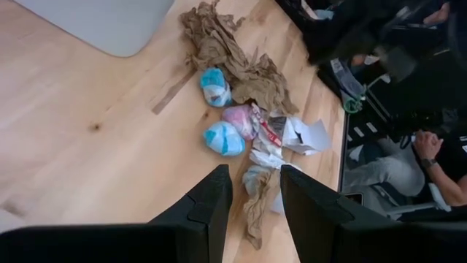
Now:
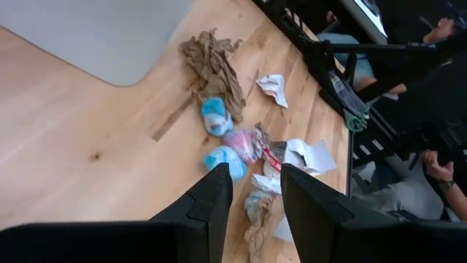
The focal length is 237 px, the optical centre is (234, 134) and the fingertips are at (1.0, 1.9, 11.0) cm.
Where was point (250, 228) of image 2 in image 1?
[249, 200]
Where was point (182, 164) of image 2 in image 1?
[182, 138]
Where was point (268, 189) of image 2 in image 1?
[266, 164]
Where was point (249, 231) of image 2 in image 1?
[247, 204]
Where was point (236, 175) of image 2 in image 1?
[236, 151]
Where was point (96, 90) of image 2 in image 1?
[93, 59]
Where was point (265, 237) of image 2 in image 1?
[263, 210]
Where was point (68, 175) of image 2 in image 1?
[68, 146]
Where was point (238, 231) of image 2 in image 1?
[237, 204]
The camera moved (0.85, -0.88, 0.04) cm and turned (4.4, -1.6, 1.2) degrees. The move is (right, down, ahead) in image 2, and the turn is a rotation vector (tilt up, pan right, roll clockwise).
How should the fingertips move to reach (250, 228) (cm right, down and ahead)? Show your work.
Same point in image 1: (249, 200)
Lens distortion: small
With the camera's turn undone = (249, 200) rotated by (-4.4, 1.6, -1.2) degrees = (258, 220)
Parallax in x = 258 - 250 = 8 px, too small to triangulate
Depth ≈ 28.0 cm
Right of the camera = (x - centre x) · depth / focal length = (250 - 234) · 28.0 / 237 = 1.9 cm
Down from the camera = (y - centre y) · depth / focal length = (228 - 134) · 28.0 / 237 = 11.1 cm
Offset = (right, down, depth) - fingertips = (1.9, 11.1, 28.0) - (1.0, 1.9, 11.0) = (0.9, 9.2, 17.0) cm
Is that point where the fingertips would close? no
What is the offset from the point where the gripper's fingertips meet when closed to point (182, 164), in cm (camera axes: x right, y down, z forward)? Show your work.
Same point in image 1: (182, 138)
Lens distortion: small
With the camera's turn undone = (182, 138) rotated by (-4.4, 1.6, -1.2) degrees = (189, 157)
Parallax in x = 189 - 182 = 7 px, too small to triangulate
Depth ≈ 30.1 cm
Right of the camera = (x - centre x) · depth / focal length = (182 - 234) · 30.1 / 237 = -6.6 cm
Down from the camera = (y - centre y) · depth / focal length = (164 - 134) · 30.1 / 237 = 3.8 cm
Offset = (right, down, depth) - fingertips = (-6.6, 3.8, 30.1) - (1.0, 1.9, 11.0) = (-7.6, 1.9, 19.1) cm
Is that point where the fingertips would close? no
